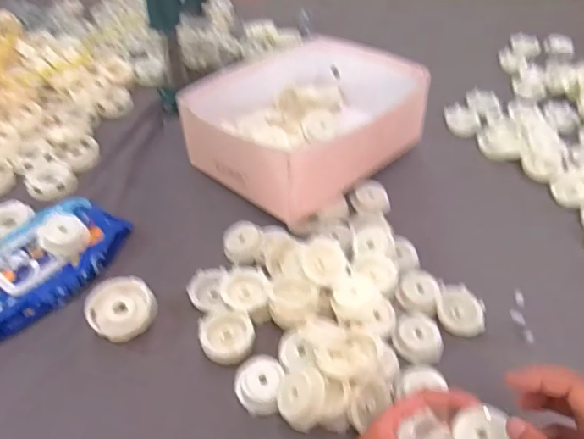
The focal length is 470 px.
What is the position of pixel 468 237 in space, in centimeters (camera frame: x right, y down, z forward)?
(24.2, 2.5, 64.6)

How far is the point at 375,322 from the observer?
20.14 inches

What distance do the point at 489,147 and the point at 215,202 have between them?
1.440 feet

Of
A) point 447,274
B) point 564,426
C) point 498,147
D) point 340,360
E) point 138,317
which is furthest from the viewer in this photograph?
point 498,147

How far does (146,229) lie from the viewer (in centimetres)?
62.6

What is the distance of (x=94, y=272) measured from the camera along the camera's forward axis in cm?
55.5

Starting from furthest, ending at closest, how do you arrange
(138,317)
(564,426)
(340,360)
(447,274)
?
(447,274)
(138,317)
(340,360)
(564,426)

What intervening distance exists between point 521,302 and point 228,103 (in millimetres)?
496

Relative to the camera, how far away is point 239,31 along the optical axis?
96.7cm

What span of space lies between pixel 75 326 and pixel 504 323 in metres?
0.500

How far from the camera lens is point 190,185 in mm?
678

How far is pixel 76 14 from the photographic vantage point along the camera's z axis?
3.348 feet

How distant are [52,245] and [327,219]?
0.338 metres

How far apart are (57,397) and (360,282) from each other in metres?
0.339

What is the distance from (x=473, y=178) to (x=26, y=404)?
645mm

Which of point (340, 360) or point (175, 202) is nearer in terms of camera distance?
point (340, 360)

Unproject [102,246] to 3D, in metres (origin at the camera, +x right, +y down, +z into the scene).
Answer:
(-0.226, 0.032, 0.562)

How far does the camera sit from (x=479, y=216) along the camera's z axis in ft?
2.154

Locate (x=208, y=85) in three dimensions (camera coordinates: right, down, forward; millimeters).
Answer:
(-126, -202, 711)

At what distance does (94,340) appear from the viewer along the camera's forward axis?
51.0cm

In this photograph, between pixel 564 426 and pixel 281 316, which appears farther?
pixel 281 316

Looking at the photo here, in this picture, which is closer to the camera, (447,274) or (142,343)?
(142,343)

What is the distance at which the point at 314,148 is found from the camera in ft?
1.849
